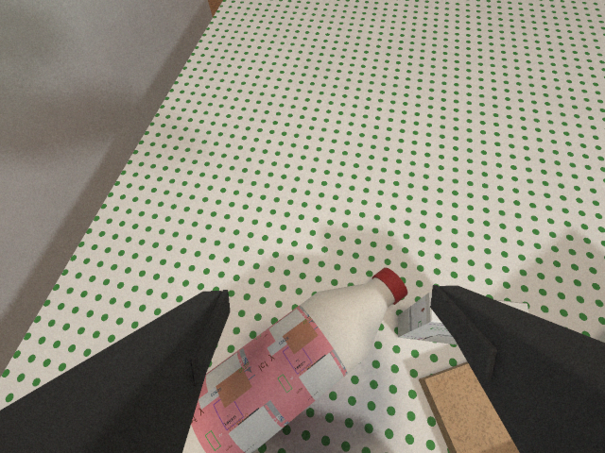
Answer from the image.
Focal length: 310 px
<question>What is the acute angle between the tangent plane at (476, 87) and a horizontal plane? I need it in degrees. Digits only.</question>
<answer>0</answer>
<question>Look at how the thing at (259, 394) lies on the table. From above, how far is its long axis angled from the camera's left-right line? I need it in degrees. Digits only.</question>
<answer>36</answer>
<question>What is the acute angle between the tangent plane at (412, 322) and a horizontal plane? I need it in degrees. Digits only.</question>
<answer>90</answer>
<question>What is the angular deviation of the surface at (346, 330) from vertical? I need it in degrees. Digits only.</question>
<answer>75</answer>
